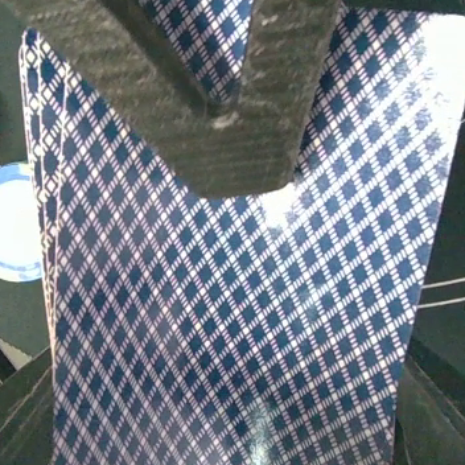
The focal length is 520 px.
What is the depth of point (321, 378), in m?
0.08
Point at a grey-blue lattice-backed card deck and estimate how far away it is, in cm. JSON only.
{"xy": [231, 333], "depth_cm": 8.0}
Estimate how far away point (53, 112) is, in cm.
7.0
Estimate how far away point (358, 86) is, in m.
0.07
